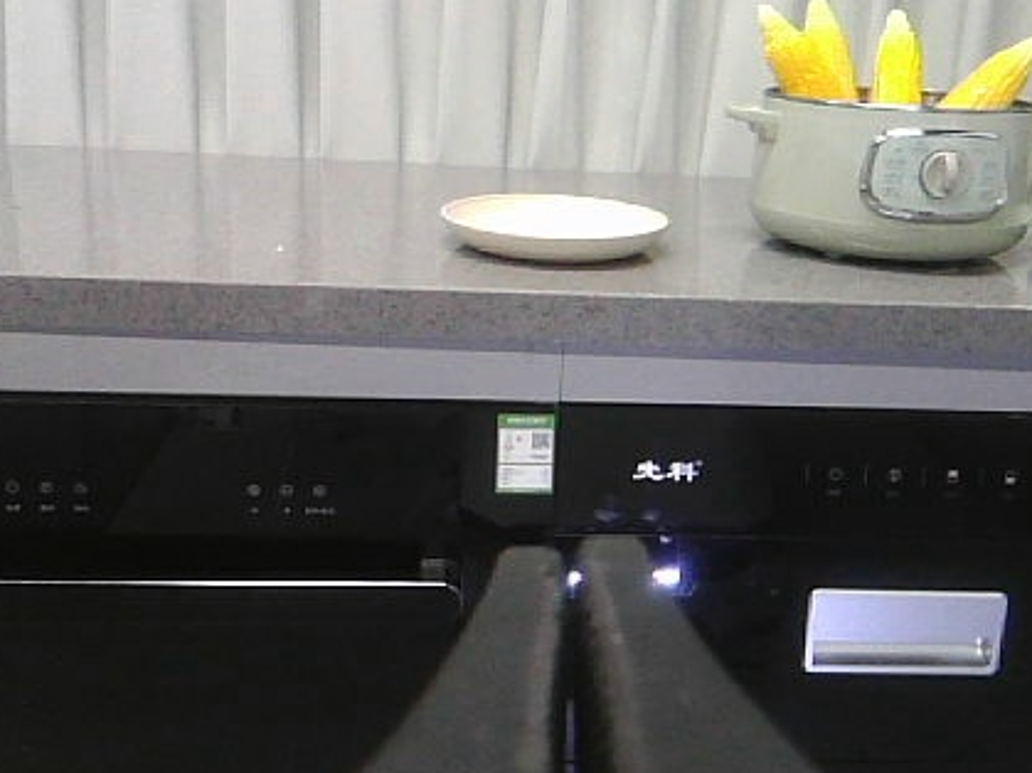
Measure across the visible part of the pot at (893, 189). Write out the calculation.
Real size ≈ 12.2 cm
Edge pixels: (892, 257), (896, 107)
Size in the image = √((896 − 892)² + (257 − 107)²) = 150 px
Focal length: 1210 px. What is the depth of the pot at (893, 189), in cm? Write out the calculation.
Depth = focal length × real size / size in the image = 1210 × 12.2 / 150 = 98.4 cm
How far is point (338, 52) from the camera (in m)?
1.446
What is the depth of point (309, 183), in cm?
130.3
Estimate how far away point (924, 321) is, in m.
0.916
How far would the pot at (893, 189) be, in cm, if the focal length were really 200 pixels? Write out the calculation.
Depth = focal length × real size / size in the image = 200 × 12.2 / 150 = 16.3 cm
